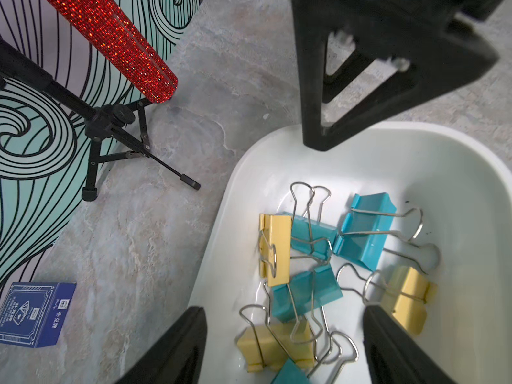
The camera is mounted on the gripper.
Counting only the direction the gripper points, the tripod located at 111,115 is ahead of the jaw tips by 19.5 centimetres.
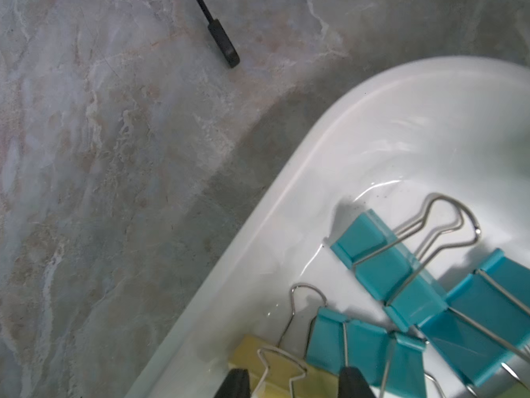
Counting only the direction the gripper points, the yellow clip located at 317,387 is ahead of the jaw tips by 1.5 centimetres.
